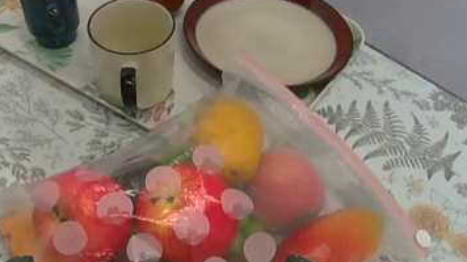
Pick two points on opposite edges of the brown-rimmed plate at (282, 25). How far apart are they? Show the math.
True size ≈ 20.4 cm
Opposite edges: (185, 16), (352, 49)
Apparent size = sqrt((352 - 185)^2 + (49 - 16)^2) = 170 px
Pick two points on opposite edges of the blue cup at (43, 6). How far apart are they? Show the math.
True size ≈ 6.1 cm
Opposite edges: (24, 11), (76, 0)
Apparent size = sqrt((76 - 24)^2 + (11 - 0)^2) = 53 px
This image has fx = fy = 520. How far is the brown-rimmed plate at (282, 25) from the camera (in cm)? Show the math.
Distance = focal length * true size / apparent size = 520 * 20.4 / 170 = 62.4 cm
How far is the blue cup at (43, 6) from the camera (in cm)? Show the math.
Distance = focal length * true size / apparent size = 520 * 6.1 / 53 = 59.8 cm
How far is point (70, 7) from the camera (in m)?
0.588
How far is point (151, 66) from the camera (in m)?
0.510
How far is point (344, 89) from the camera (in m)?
0.598
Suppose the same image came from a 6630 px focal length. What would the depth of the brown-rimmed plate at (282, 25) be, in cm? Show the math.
Distance = focal length * true size / apparent size = 6630 * 20.4 / 170 = 795.6 cm
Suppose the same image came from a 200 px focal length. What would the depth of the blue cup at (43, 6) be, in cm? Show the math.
Distance = focal length * true size / apparent size = 200 * 6.1 / 53 = 23.0 cm
